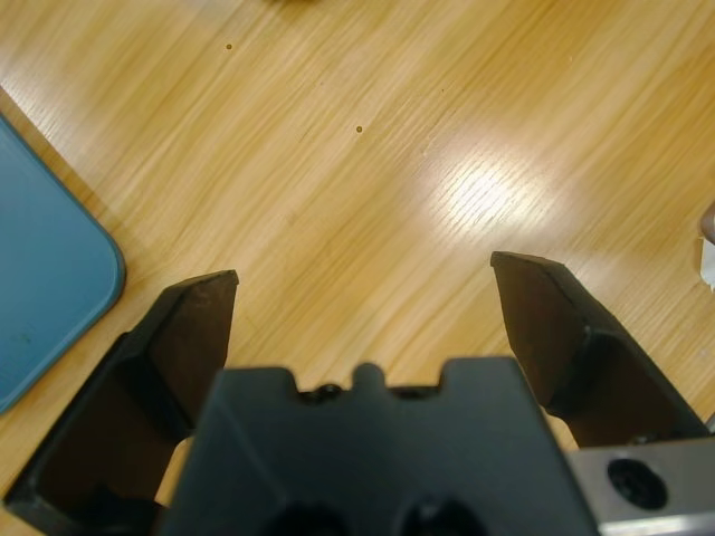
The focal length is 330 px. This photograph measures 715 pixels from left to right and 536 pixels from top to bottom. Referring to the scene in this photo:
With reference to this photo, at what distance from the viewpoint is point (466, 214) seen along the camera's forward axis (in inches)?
8.68

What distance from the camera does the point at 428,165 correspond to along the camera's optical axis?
0.22m

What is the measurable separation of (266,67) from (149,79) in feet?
0.25

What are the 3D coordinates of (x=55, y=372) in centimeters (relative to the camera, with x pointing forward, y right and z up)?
(22.5, -21.4, -5.7)

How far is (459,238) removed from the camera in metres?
0.22

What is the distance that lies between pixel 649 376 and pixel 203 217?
0.23 meters

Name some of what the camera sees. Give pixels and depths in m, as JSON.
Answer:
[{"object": "teal tray", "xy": [44, 289], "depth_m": 0.218}]

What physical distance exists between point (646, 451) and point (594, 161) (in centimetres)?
23.0

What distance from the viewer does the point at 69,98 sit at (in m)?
0.21

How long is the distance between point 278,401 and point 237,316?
18.7cm

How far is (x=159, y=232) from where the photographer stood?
0.717ft

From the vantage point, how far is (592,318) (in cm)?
7.5

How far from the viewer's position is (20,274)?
21.7 cm

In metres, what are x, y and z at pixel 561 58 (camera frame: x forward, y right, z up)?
(0.213, 0.128, 0.150)

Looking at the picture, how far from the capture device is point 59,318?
220 mm
